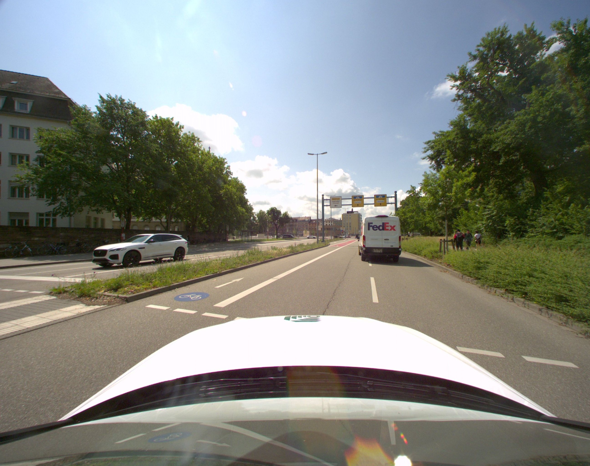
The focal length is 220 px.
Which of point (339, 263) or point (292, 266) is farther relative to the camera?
point (339, 263)

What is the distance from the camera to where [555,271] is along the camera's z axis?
424 cm

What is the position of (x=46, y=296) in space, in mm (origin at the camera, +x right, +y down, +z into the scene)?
(-5718, 1454, 4987)

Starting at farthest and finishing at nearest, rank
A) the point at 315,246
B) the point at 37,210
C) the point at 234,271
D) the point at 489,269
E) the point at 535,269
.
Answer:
the point at 37,210 > the point at 315,246 > the point at 234,271 > the point at 489,269 > the point at 535,269

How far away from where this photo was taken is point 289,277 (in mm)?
7388

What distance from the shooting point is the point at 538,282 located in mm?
4402

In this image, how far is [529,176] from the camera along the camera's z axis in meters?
17.0

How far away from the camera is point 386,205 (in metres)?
32.3

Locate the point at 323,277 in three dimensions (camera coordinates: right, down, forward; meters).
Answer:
(0.82, 1.55, 7.52)

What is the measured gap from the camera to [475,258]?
22.7ft

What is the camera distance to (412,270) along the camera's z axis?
359 inches

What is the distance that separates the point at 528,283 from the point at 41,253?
91.1ft

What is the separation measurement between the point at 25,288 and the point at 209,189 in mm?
31055

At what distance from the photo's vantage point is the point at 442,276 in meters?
7.92

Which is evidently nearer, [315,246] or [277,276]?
[277,276]

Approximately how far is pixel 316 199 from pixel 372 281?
28.4m

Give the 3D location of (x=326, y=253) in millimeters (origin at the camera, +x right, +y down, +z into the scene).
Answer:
(2120, 1641, 17022)

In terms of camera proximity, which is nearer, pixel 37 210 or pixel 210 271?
pixel 210 271

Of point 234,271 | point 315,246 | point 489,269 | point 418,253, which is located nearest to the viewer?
point 489,269

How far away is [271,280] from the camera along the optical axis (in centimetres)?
703

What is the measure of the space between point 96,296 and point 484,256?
1054 cm

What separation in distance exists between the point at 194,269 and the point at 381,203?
98.3ft

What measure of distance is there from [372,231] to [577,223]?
34.4 ft
